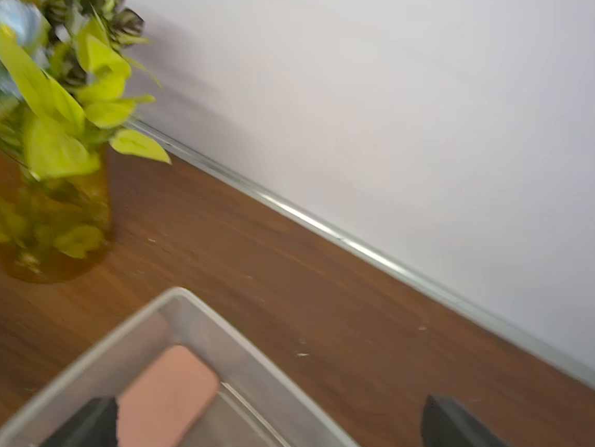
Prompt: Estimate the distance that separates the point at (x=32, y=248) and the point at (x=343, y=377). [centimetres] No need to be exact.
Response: 42 cm

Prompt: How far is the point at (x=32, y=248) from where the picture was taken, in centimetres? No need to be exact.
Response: 38 cm

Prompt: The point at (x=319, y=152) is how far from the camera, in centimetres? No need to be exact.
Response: 52 cm

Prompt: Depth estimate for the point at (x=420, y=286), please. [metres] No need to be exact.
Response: 0.60 m

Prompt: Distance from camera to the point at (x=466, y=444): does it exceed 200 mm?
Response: no

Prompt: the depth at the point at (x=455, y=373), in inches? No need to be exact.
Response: 21 in

